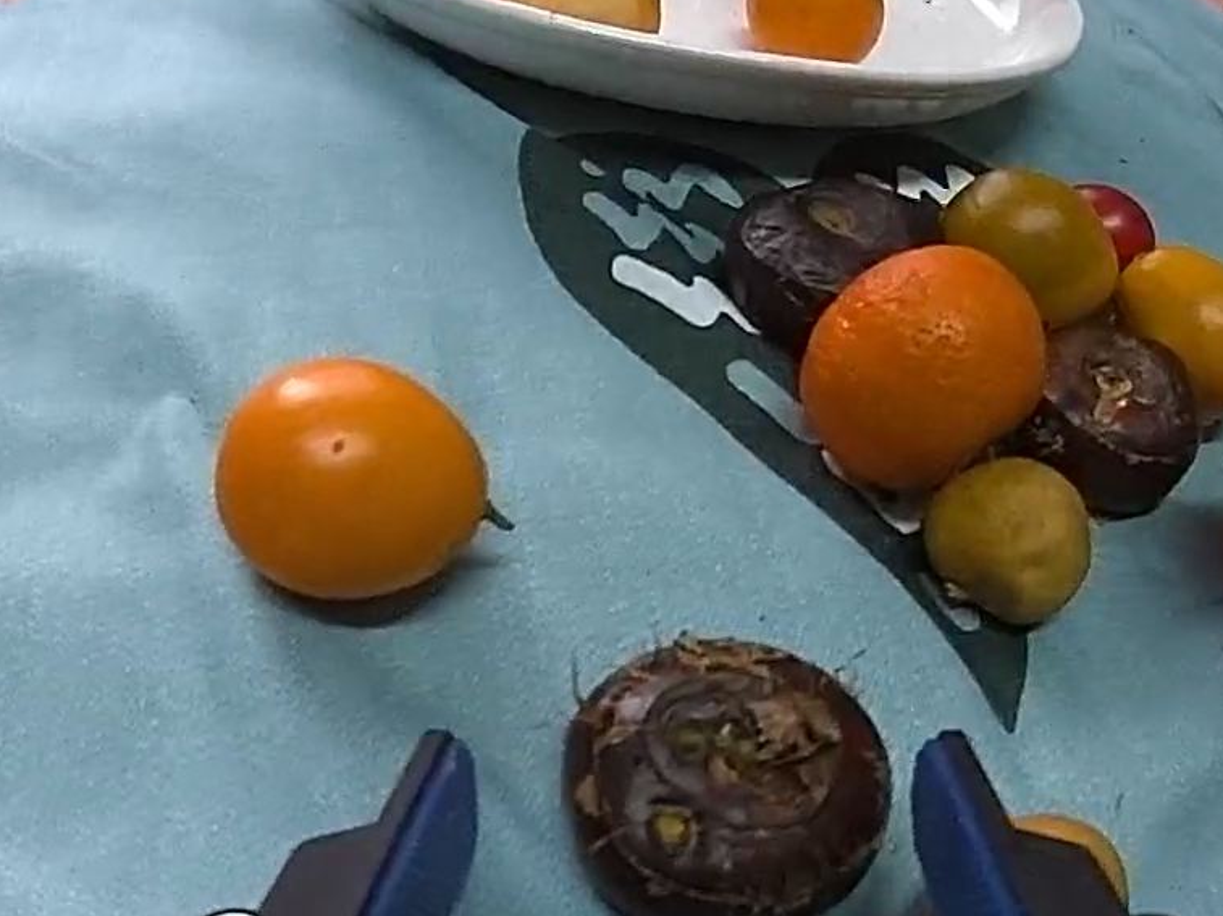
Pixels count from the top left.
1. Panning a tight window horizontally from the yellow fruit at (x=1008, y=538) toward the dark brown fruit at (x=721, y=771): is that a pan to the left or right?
left
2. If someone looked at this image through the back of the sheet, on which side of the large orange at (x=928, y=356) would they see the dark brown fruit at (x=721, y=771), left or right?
right
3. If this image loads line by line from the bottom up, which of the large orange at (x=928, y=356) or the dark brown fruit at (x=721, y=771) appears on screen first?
the dark brown fruit
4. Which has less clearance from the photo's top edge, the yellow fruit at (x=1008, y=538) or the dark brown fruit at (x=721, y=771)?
the yellow fruit
